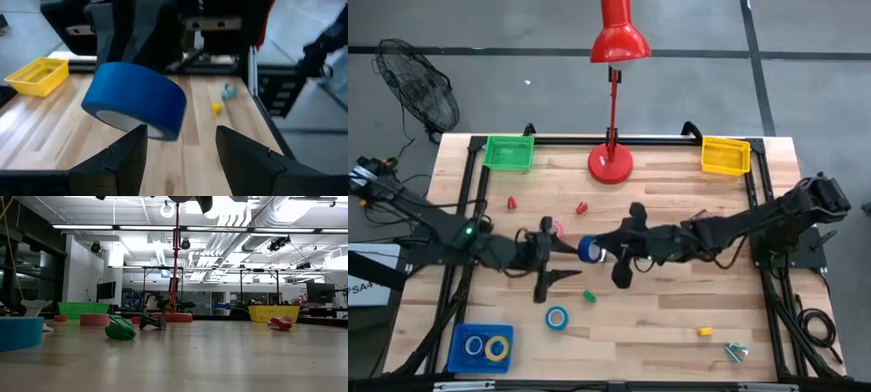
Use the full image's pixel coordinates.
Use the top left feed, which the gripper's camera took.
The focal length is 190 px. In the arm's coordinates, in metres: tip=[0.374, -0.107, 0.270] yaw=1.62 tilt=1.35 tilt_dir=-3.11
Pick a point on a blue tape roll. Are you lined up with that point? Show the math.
Blue tape roll: at (135, 101)
Where the gripper would land, going straight down: (182, 137)
Offset right in the picture ~ -0.027 m
Offset up in the picture ~ -0.003 m
Picture right, in the arm's axes = (cos(yaw), sin(yaw)) = (cos(1.62), sin(1.62)) = (-0.049, 0.999)
Picture up, in the arm's axes = (-sin(yaw), cos(yaw)) = (-0.999, -0.049)
Move = offset right * picture right + offset up * picture up = -0.027 * (-0.049, 0.999) + (-0.003) * (-0.999, -0.049) = (0.004, -0.027) m
Goal = tip + move = (0.374, -0.107) + (0.004, -0.027) = (0.378, -0.134) m
Distance to move = sqrt(0.004**2 + (-0.027)**2) = 0.027 m
Lined up (within 0.02 m)? 0.027 >= 0.02, so no
